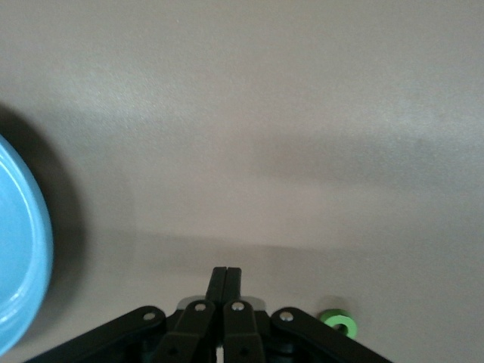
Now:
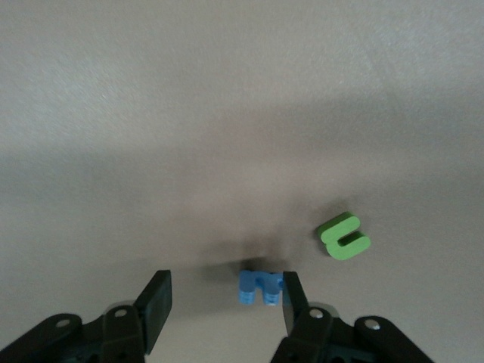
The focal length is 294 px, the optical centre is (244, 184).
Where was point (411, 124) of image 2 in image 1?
out of view
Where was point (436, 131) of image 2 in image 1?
out of view
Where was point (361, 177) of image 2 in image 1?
out of view
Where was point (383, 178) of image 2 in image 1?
out of view
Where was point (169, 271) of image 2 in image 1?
on the gripper
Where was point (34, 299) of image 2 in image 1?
out of view
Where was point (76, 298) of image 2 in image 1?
out of view
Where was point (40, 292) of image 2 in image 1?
out of view
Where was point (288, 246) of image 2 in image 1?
out of view
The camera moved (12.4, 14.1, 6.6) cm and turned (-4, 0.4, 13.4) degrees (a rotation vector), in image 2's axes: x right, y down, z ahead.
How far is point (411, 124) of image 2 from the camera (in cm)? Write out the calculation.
In image 1: out of view, so can't triangulate
Depth by eye ~ 16.0 cm
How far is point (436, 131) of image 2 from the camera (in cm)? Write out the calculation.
In image 1: out of view, so can't triangulate
Depth by eye ~ 16.1 cm
